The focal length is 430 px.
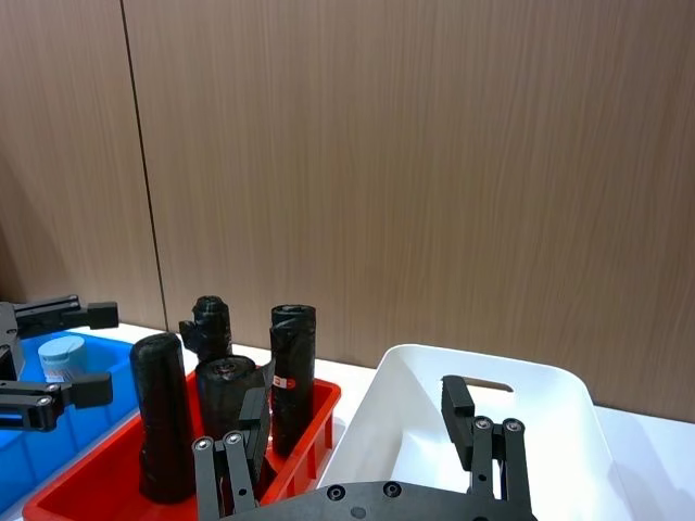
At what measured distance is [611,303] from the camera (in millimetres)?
513

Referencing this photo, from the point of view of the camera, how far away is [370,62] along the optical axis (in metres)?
0.518

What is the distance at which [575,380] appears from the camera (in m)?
0.414

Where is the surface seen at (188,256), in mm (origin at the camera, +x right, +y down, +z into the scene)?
(-252, -7, 686)

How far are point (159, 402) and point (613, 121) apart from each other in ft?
1.754

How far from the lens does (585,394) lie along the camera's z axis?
390 mm

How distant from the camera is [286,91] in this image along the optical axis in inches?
22.11

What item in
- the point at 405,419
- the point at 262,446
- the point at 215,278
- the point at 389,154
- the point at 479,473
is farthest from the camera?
the point at 215,278

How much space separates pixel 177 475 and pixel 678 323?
570 millimetres

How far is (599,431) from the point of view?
34.3 cm

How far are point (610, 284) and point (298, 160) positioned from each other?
424 millimetres

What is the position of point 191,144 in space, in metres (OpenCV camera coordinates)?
(-0.226, -0.172, 0.627)

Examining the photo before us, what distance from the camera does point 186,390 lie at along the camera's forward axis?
391 mm

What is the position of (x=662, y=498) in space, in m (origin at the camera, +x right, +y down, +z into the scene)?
(0.317, 0.238, 0.425)

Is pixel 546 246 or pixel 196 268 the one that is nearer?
pixel 546 246

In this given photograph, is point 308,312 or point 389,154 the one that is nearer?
point 308,312

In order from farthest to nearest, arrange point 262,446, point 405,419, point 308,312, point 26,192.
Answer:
1. point 26,192
2. point 405,419
3. point 308,312
4. point 262,446

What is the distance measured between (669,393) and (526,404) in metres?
0.225

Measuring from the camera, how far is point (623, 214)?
48.1cm

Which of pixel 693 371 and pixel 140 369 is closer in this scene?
pixel 140 369

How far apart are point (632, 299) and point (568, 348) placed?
0.318 ft

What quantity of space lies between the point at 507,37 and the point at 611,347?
1.284 feet

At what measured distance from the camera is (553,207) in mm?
502
